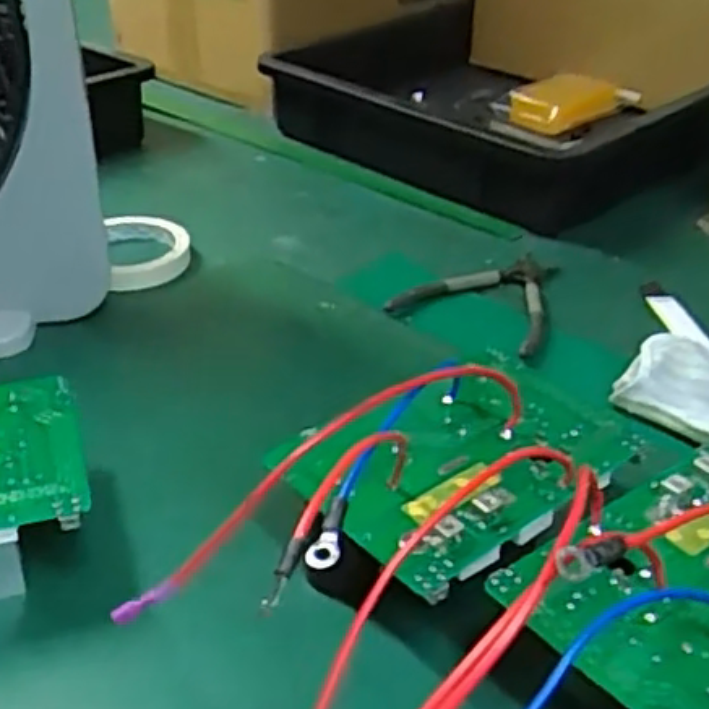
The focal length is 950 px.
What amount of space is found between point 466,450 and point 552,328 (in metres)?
0.230

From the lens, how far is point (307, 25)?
102.3 centimetres

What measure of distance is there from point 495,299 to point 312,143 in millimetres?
310

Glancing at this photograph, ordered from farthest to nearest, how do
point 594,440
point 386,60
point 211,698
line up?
point 386,60 → point 594,440 → point 211,698

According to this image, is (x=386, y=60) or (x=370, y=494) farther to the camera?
(x=386, y=60)

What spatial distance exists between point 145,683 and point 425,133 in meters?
0.547

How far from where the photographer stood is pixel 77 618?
0.428 metres

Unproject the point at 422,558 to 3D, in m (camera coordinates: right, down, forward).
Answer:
(0.028, 0.086, 0.397)

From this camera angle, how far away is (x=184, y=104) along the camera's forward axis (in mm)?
1022

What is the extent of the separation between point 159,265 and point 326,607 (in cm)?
34.4

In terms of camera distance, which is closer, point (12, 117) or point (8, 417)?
point (8, 417)

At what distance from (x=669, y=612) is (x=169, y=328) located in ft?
1.306

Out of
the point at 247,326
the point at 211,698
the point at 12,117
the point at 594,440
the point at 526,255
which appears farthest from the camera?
the point at 526,255

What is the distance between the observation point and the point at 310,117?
0.902 meters

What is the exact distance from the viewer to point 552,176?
2.563ft

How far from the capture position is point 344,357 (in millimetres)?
634

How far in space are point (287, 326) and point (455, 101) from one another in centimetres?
48.2

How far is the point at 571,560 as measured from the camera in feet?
1.012

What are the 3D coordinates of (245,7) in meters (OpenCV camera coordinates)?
(-0.112, -0.358, 0.978)

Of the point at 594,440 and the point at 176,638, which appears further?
the point at 594,440

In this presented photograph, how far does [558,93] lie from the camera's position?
98.7cm

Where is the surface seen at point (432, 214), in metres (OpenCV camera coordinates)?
(0.066, -0.118, 0.812)

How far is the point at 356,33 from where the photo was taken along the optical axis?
102.7 centimetres
